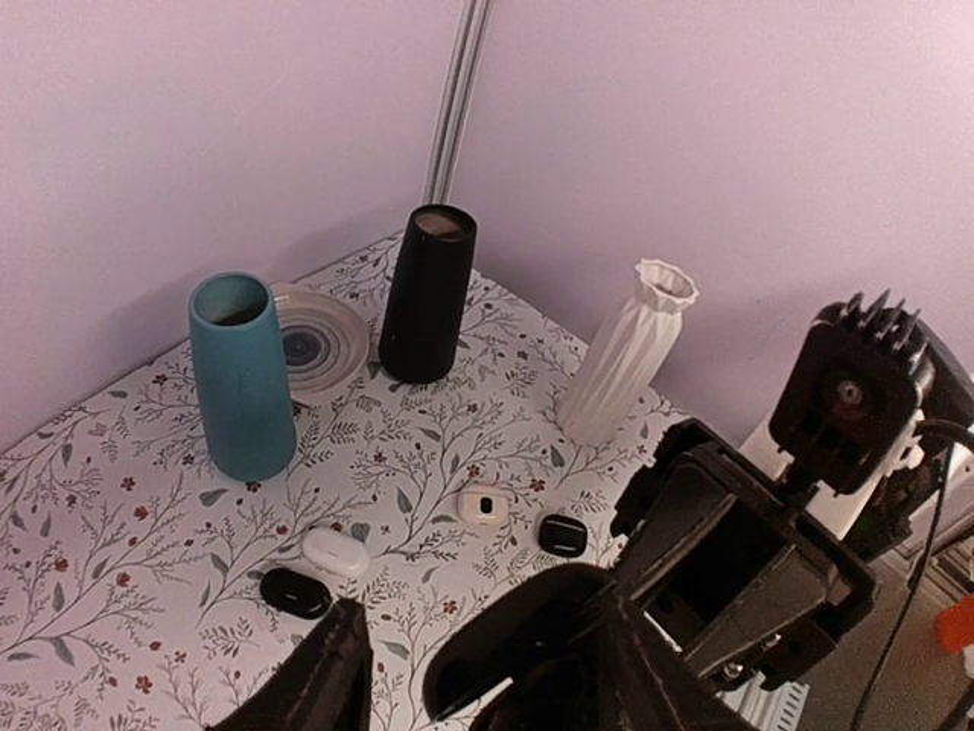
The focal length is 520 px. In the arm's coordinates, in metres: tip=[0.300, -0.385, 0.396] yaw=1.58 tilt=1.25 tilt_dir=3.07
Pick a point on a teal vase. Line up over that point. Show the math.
Teal vase: at (235, 331)
Spot straight below the gripper: (473, 633)
Offset right in the picture: about -0.149 m
Offset up in the picture: about 0.238 m
Picture right, in the arm's axes = (cos(yaw), sin(yaw)) = (cos(1.58), sin(1.58)) = (-0.009, 1.000)
Picture up, in the arm's axes = (-sin(yaw), cos(yaw)) = (-1.000, -0.009)
Move = offset right * picture right + offset up * picture up = -0.149 * (-0.009, 1.000) + 0.238 * (-1.000, -0.009) = (-0.237, -0.151) m
Goal = tip + move = (0.300, -0.385) + (-0.237, -0.151) = (0.063, -0.536) m
Distance to move = sqrt((-0.237)^2 + (-0.151)^2) = 0.281 m
Lined up before moving (within 0.02 m)? 0.281 >= 0.02, so no
